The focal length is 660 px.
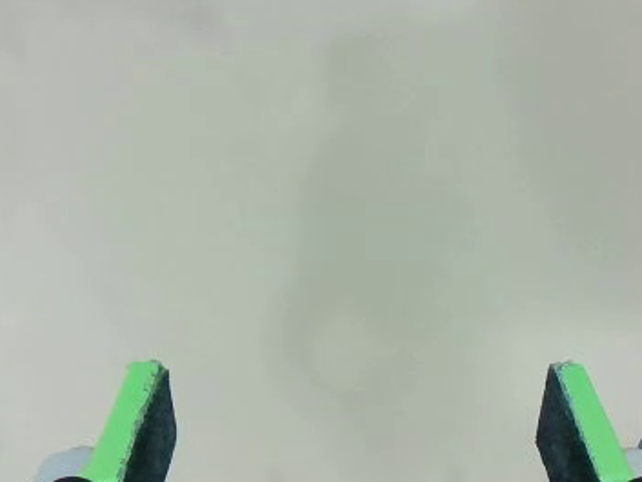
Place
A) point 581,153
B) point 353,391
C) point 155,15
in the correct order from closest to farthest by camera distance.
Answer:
point 155,15, point 581,153, point 353,391

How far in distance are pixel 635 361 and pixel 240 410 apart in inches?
8.90

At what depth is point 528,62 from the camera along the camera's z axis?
30.1cm

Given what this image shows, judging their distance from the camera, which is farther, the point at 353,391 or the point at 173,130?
the point at 353,391

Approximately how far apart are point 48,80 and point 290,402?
0.20 metres

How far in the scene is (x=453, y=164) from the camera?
0.31m

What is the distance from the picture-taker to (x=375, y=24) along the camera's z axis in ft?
0.96

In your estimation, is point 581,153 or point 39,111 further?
point 581,153

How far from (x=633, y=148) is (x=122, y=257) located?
10.54 inches

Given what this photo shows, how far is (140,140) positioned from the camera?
30.0 cm

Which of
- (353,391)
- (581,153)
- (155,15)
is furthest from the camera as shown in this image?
(353,391)

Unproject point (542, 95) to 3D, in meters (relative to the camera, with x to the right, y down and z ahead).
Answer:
(0.109, -0.072, 0.305)

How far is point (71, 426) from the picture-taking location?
1.106ft

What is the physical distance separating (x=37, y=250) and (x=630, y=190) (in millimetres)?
309

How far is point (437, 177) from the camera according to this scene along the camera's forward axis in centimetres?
31.3

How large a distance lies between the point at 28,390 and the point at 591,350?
31.3 cm

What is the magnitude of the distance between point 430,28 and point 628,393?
24.0 centimetres

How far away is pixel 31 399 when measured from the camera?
332mm

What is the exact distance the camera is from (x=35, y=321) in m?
0.32

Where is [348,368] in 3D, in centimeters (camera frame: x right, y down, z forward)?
(1.4, 6.6, 33.6)

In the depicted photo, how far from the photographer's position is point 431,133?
12.10 inches

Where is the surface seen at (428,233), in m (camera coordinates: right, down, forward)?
(0.053, -0.003, 0.320)
